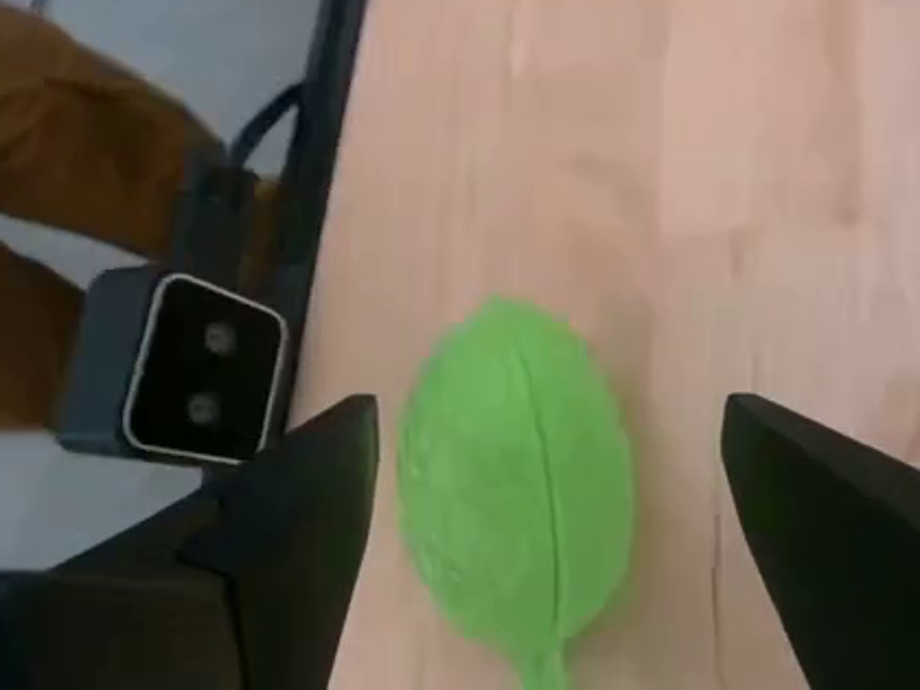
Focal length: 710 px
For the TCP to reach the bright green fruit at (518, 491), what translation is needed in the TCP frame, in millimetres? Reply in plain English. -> It's 6 millimeters to the left, 21 millimeters down and 12 millimeters forward.
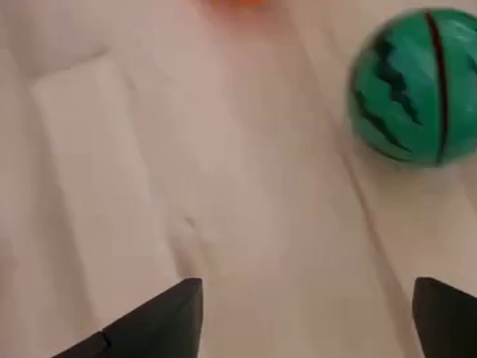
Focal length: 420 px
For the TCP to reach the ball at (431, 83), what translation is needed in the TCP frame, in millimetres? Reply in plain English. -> It's 41 millimeters to the right, 50 millimeters up and 50 millimeters forward.
